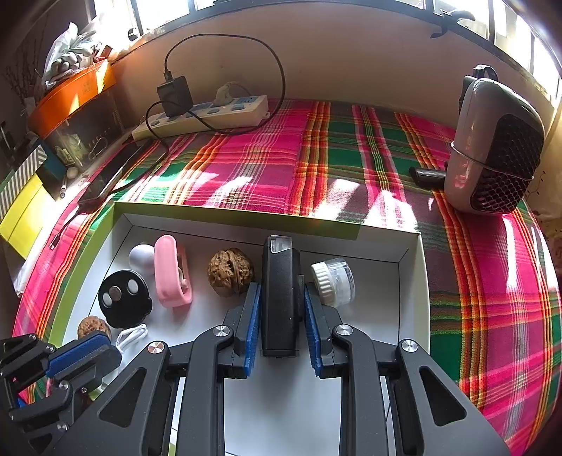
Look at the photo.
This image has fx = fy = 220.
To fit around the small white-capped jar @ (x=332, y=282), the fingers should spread 2.0 cm.
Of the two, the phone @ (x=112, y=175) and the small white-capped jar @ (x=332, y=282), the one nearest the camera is the small white-capped jar.
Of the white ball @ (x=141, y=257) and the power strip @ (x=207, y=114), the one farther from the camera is the power strip.
